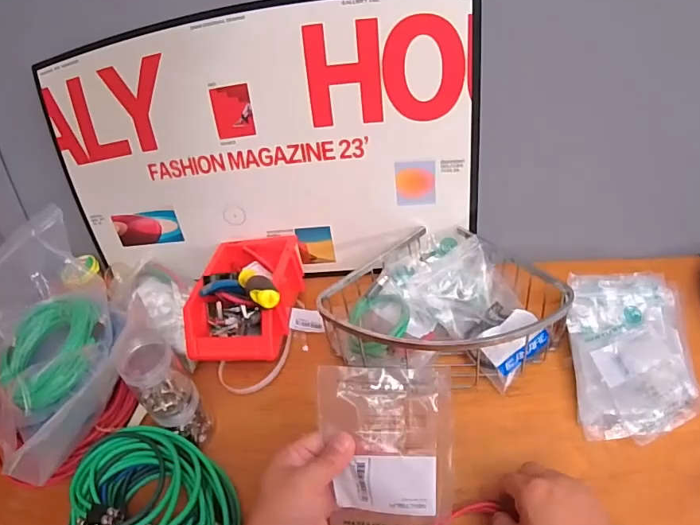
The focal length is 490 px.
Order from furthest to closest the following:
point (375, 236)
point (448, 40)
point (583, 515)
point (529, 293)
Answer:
point (375, 236) → point (529, 293) → point (448, 40) → point (583, 515)

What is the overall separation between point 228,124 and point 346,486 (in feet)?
1.459

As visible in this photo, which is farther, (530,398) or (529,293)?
(529,293)

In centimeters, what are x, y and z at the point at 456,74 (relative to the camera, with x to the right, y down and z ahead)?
(11.7, -21.9, 52.9)

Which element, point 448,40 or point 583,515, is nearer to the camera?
point 583,515

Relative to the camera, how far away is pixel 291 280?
645 millimetres

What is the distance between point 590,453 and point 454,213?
0.356 m

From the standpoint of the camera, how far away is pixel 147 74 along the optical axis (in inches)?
21.81

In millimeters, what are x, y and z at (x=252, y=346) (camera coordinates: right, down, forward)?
(-118, 98, 570)

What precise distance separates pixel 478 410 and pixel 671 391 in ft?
0.742

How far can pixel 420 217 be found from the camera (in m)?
0.654

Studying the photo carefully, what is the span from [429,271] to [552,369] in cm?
19.3

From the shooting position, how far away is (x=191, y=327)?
595 millimetres

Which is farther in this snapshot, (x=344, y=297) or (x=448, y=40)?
(x=344, y=297)

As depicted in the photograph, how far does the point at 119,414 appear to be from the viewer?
1.796 feet

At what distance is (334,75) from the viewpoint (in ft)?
1.784

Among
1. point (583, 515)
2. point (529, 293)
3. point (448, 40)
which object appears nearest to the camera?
point (583, 515)

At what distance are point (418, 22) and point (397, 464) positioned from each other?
17.80 inches

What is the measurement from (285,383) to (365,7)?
1.463ft

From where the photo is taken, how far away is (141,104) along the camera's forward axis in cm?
57.9

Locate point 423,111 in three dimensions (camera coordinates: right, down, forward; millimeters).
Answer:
(83, -180, 560)

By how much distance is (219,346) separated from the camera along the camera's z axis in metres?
0.585

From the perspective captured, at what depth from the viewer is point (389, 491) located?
0.371 m
